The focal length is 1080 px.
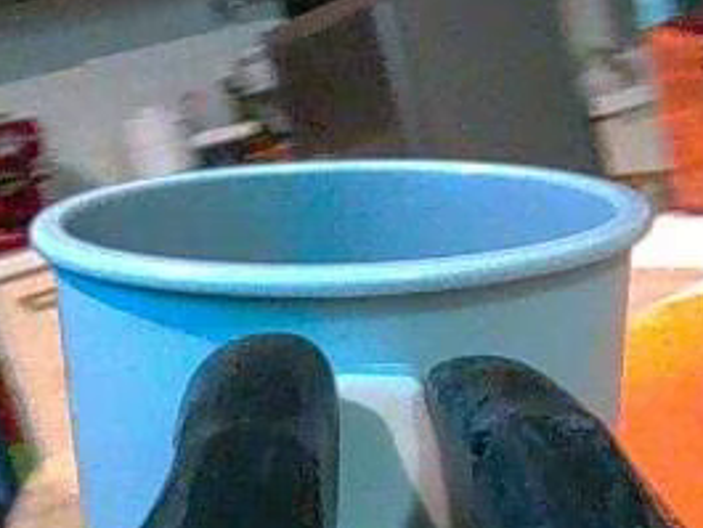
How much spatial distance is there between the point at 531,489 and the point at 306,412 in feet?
0.060

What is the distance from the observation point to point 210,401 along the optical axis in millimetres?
84

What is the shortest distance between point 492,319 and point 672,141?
0.612 meters

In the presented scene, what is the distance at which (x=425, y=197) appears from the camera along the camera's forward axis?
19.6 centimetres

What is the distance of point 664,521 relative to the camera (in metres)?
0.068

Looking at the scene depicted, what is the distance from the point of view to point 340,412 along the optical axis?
0.100 m

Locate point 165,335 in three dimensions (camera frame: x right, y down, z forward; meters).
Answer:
(-0.022, 0.008, 0.123)

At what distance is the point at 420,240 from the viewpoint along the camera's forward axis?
0.198m

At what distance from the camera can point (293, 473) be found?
6.9 centimetres

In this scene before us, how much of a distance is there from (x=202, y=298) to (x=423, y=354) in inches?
0.99

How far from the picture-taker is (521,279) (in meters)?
0.118

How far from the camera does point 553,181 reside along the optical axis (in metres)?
0.179

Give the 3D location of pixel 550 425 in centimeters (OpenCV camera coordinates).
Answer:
(1.4, 1.2, 7.7)

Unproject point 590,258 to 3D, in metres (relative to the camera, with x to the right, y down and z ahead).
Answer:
(0.028, -0.001, 0.128)

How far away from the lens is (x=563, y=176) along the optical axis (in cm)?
18.1
